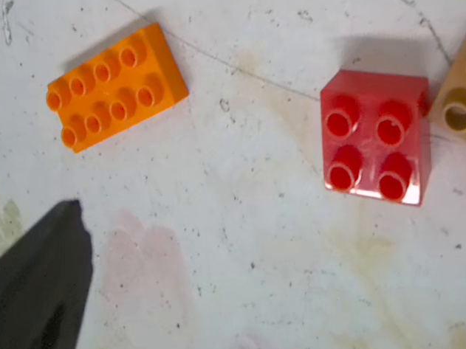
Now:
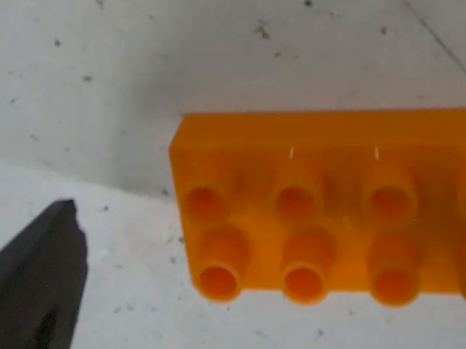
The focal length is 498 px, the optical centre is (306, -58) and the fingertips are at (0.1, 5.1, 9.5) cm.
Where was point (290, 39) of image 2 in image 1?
[82, 27]
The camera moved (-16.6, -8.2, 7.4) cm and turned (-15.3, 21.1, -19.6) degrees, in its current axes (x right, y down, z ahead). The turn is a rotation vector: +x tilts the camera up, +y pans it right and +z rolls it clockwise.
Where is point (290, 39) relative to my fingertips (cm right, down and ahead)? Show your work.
Same point in image 1: (82, 27)
Lens distortion: small
Without the rotation = (82, 27) rotated by (15.3, -21.1, 19.6) degrees = (-197, -245)
Parallax in x = -197 - 290 = -487 px
Pixels from centre = -197 - 306 = -503 px
Depth = (focal length × move right - pixels from centre × move ahead) / parallax = (498 × (-16.6) - (-503) × 7.4) / (-487) = (-8266.8 - (-3722.2)) / (-487) = -4544.6 / (-487) = 9.3 cm
Right of the camera = (x - centre x) × depth / focal length = (290 - 306) × 9.3 / 498 = -0.3 cm
Down from the camera = (y - centre y) × depth / focal length = (39 - (-58)) × 9.3 / 498 = 1.8 cm
From the fingertips = (right, down, depth) - fingertips = (-0.3, 1.8, 9.3) - (0.1, 5.1, 9.5) = (-0.4, -3.3, -0.2) cm
Between the fingers? no
